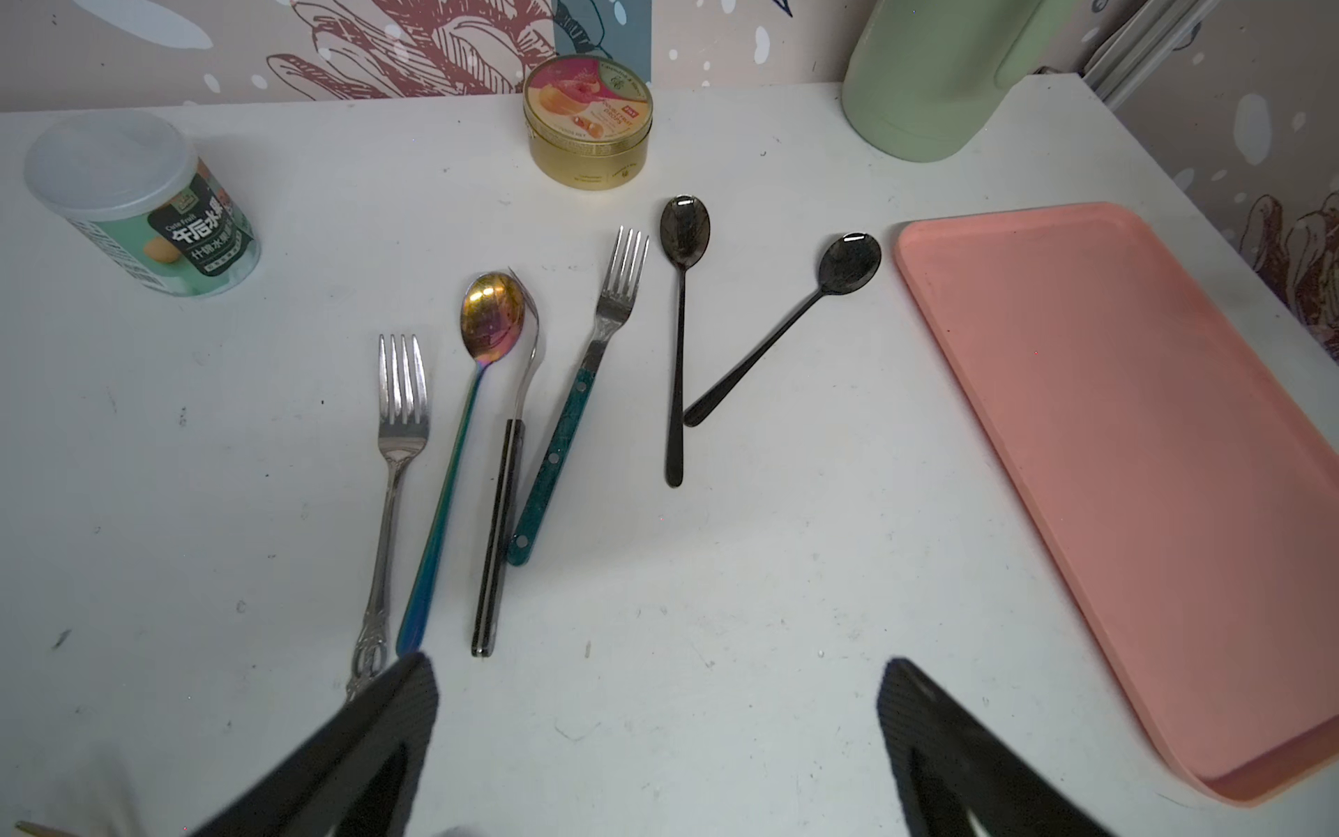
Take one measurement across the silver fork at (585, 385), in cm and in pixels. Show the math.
Physical size ≈ 23.5 cm
Edges: (524, 563), (638, 232)
Size in pixels = √((638 − 524)² + (563 − 232)²) = 350 px
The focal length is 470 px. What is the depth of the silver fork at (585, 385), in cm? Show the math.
Distance from the camera = focal length × physical size ÷ size in pixels = 470 × 23.5 ÷ 350 = 31.6 cm
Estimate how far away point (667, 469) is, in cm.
28.3
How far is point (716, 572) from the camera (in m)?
0.263
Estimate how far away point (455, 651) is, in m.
0.232
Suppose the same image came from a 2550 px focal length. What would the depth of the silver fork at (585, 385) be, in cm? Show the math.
Distance from the camera = focal length × physical size ÷ size in pixels = 2550 × 23.5 ÷ 350 = 171.2 cm
